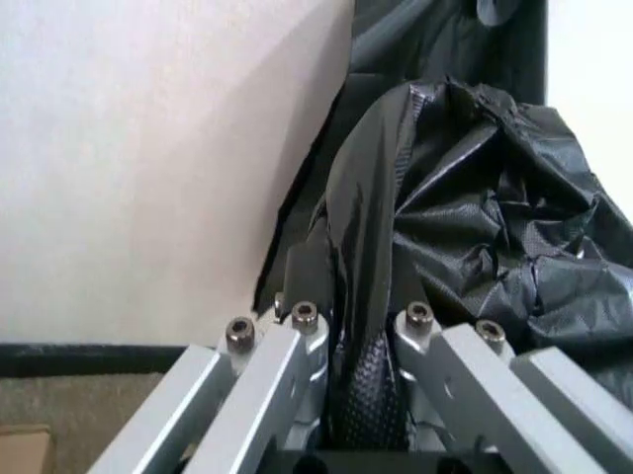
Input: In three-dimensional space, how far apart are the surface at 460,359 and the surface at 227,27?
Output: 266 millimeters
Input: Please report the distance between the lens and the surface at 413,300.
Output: 94 millimeters
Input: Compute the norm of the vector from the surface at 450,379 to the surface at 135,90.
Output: 293 millimeters
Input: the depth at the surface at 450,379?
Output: 72 millimeters
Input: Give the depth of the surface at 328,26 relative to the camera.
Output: 290 millimeters
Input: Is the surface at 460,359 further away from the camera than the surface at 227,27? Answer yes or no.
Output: No
